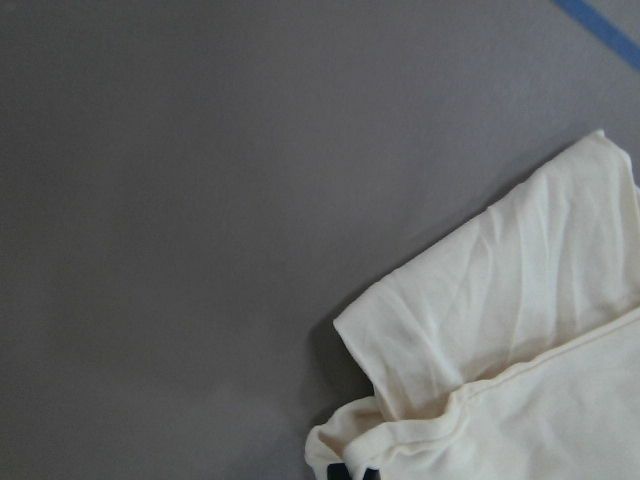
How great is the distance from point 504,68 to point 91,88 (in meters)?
0.15

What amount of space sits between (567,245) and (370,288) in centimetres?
8.9

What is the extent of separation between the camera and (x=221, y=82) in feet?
0.54

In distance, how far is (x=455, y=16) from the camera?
0.587 ft

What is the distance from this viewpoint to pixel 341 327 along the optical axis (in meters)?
0.17

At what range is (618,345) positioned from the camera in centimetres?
20.0

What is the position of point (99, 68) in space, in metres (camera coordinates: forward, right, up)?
(0.157, -0.075, 0.059)

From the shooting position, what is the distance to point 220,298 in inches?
6.48

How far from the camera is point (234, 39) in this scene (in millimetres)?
164

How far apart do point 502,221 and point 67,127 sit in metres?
0.16

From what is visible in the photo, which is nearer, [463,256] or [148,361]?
[148,361]

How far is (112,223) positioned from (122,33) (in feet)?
0.21

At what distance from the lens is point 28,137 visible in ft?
0.50

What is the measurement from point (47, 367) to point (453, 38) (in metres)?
0.19

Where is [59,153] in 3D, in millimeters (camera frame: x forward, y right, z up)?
(155, -87, 30)

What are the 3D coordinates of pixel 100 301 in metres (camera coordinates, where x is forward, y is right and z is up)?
(0.158, -0.075, -0.020)

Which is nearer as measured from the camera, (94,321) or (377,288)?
(94,321)

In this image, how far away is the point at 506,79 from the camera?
0.18 m

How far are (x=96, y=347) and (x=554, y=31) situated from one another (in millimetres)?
211

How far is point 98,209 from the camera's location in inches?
6.19

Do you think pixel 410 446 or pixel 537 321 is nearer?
pixel 410 446
